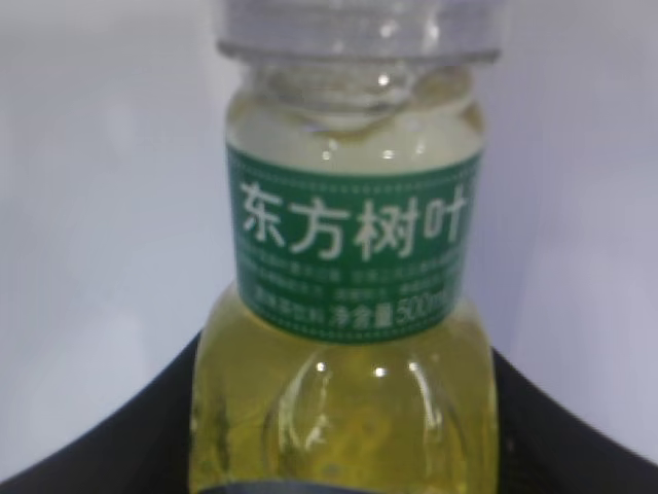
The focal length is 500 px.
Need depth of the point at (56, 366) from the camera. Tell me briefly.
=> The depth of the point at (56, 366) is 26.0 centimetres.
Please tell me the depth of the point at (93, 320) as seen from the camera. Answer in a sentence.
=> Along the camera's viewing axis, the point at (93, 320) is 26.3 centimetres out.
Give the depth of the point at (42, 201) relative to the camera. Answer in a sentence.
=> The image puts the point at (42, 201) at a depth of 26.6 centimetres.
How distant is the point at (42, 201) from the point at (162, 234)? Answer in a sentence.
=> The distance separating the point at (162, 234) and the point at (42, 201) is roughly 6.4 centimetres.
Can you estimate how far the point at (56, 366) is from the point at (93, 320)? Reply in plain English.
=> Straight-line distance, the point at (93, 320) to the point at (56, 366): 2.9 centimetres.
What is the depth value of the point at (162, 234)? Answer in a sentence.
=> The point at (162, 234) has a depth from the camera of 26.9 centimetres.
I want to know how far the point at (177, 232) is from the camera. Answer in a sentence.
=> The camera sees the point at (177, 232) at a depth of 27.0 centimetres.
Find the real distance, not the image one, between the point at (524, 348) and the point at (177, 232). Answer in a sentence.
=> The point at (524, 348) and the point at (177, 232) are 19.9 centimetres apart.
